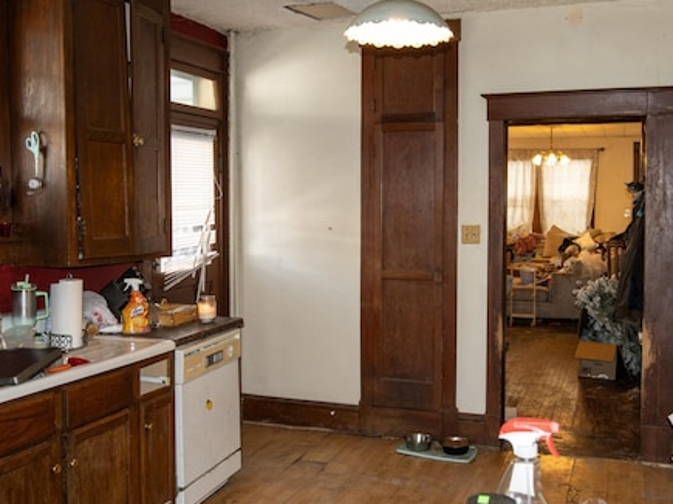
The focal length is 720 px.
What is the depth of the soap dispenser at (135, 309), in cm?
340.8
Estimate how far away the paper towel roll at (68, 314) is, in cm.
303.5
